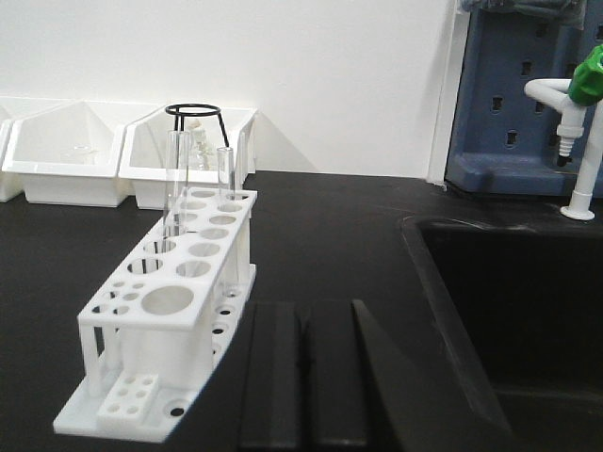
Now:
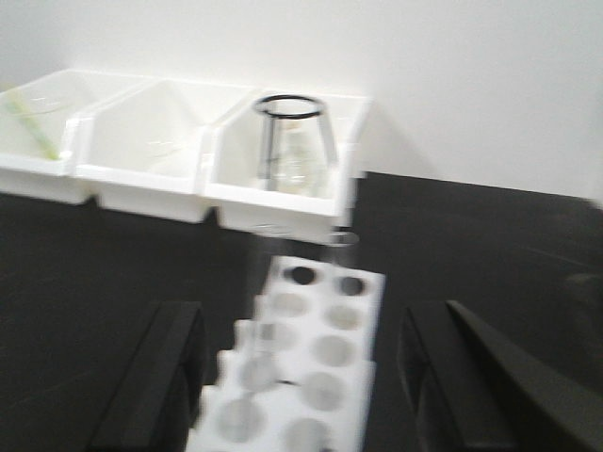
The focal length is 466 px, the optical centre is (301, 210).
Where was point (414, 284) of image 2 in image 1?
[292, 229]
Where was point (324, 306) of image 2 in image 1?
[217, 204]
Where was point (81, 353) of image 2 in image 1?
[27, 281]
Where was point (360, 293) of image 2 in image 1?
[243, 198]
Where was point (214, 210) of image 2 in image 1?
[132, 197]
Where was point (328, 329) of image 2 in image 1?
[219, 212]
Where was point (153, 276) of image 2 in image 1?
[81, 237]
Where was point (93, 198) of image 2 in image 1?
[19, 194]
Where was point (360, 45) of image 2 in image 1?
[244, 69]
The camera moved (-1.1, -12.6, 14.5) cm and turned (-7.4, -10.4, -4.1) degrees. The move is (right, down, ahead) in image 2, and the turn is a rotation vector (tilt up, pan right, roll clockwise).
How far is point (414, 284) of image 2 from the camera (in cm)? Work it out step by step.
Same point in image 1: (292, 229)
Lens distortion: small
Corrected for the turn = (292, 229) rotated by (7.4, 10.4, 4.1) degrees = (378, 171)
Disparity in y = 171 − 284 = -113 px
Pixels from centre = 171 − 210 = -39 px
Depth = (focal length × move down − pixels from centre × move ahead) / disparity = (466 × (-12.6) − (-39) × 14.5) / (-113) = (-5871.6 − (-565.5)) / (-113) = -5306.1 / (-113) = 47.0 cm
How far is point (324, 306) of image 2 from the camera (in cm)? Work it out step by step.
Same point in image 1: (217, 204)
Lens distortion: small
Corrected for the turn = (217, 204) rotated by (7.4, 10.4, 4.1) degrees = (305, 141)
Disparity in y = 141 − 306 = -165 px
Pixels from centre = 141 − 210 = -69 px
Depth = (focal length × move down − pixels from centre × move ahead) / disparity = (466 × (-12.6) − (-69) × 14.5) / (-165) = (-5871.6 − (-1000.5)) / (-165) = -4871.1 / (-165) = 29.5 cm
